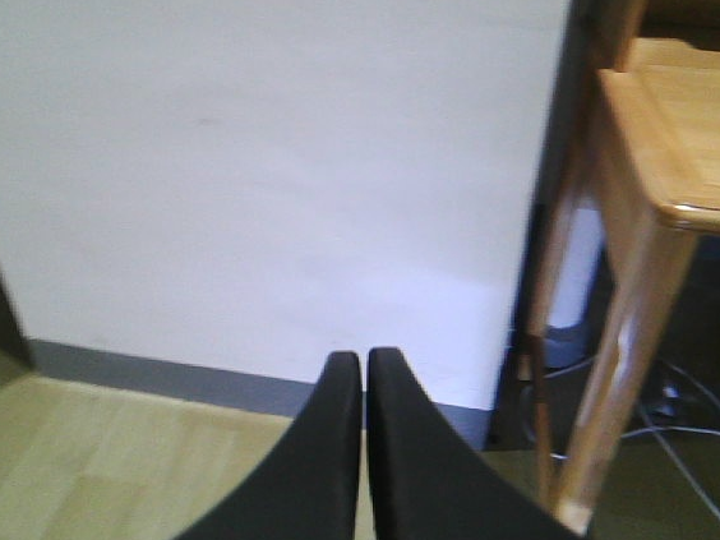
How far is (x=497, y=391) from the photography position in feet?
3.716

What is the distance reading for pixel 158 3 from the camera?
0.779 meters

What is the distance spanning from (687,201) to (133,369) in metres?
1.039

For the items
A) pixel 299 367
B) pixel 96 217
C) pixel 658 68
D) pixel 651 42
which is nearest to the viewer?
pixel 658 68

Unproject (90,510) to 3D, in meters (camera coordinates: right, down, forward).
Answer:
(-0.459, 0.408, 1.113)

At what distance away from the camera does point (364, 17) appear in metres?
0.748

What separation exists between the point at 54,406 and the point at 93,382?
0.083 metres

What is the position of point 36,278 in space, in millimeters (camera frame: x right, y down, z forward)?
(-582, 15, 1153)

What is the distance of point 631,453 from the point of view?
1.232 metres

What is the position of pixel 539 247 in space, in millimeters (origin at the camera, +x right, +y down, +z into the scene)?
(345, -44, 1216)

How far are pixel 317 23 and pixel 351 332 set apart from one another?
1.704 feet

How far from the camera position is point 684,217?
51.6 cm

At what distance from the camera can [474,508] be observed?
7.0cm

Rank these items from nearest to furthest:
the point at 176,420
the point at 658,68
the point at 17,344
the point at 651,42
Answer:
the point at 658,68 → the point at 651,42 → the point at 176,420 → the point at 17,344

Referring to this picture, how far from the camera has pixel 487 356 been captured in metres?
1.064

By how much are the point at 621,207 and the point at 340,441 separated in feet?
2.022

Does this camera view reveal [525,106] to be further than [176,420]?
No

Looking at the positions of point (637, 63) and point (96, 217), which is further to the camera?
point (96, 217)

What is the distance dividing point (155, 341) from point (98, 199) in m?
0.305

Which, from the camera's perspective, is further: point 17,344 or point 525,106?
point 17,344

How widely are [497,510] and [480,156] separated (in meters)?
0.798

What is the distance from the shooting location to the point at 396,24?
747 mm

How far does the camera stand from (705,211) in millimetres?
513
